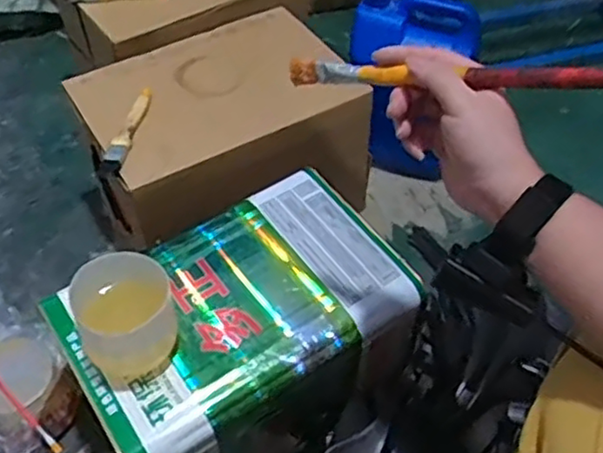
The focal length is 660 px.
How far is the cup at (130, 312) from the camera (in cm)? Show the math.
Opposite edges: (123, 251), (123, 387)
Real size ≈ 12.7 cm
Size in the image = 387 - 251 = 136 px
Distance from the camera = focal length × real size / size in the image = 660 × 12.7 / 136 = 61.6 cm
